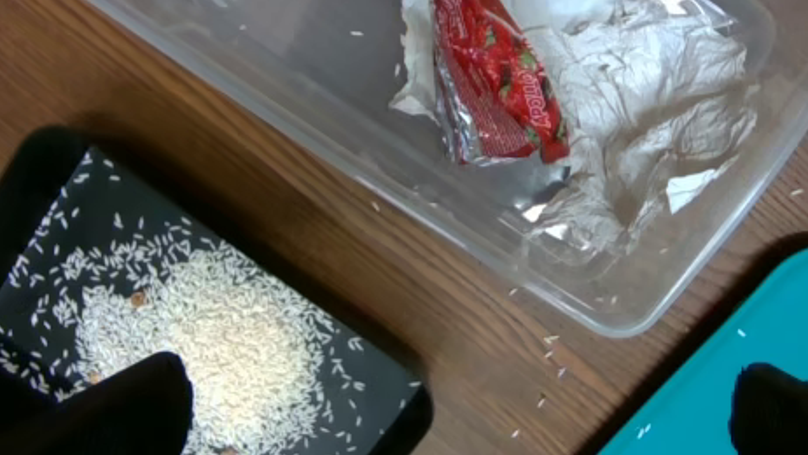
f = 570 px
How much lateral travel brings the tool tip in line with the red wrapper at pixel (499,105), in centimeters? Right: 1.8cm
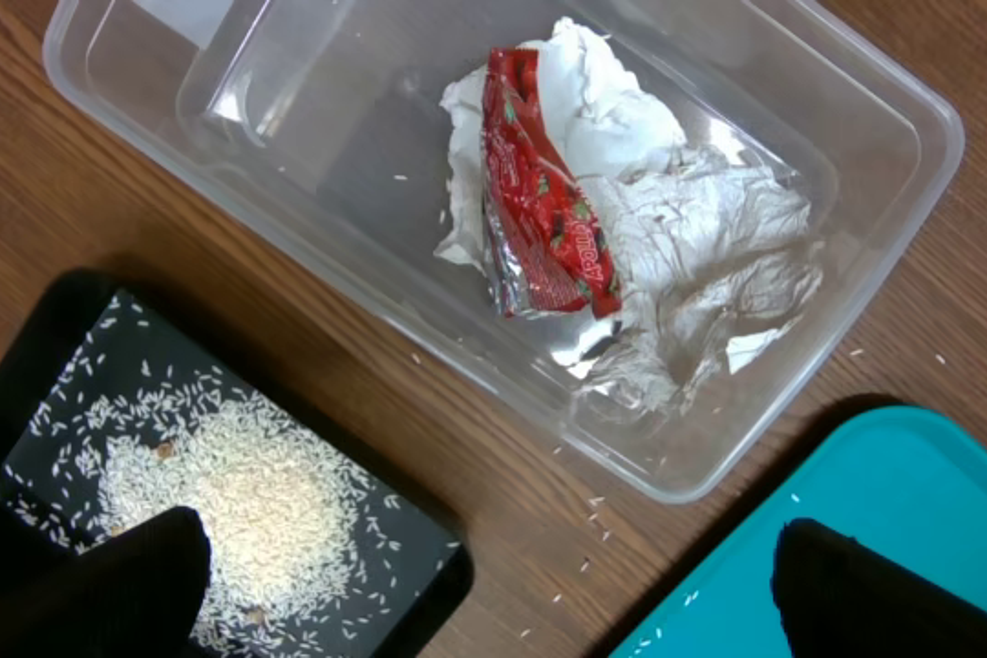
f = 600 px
How much lateral travel brings the tool tip in line with the red wrapper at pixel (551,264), in centimeters? Right: 2.7cm
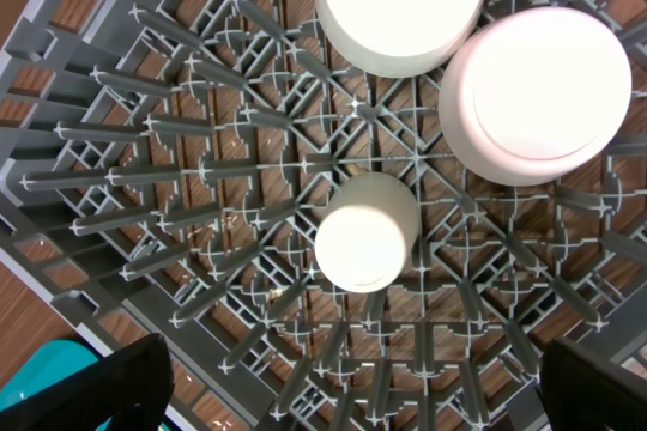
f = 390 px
How much lateral travel brings the tool tip in line with the white cup at pixel (538,82), in centimeters? Right: 10.5cm
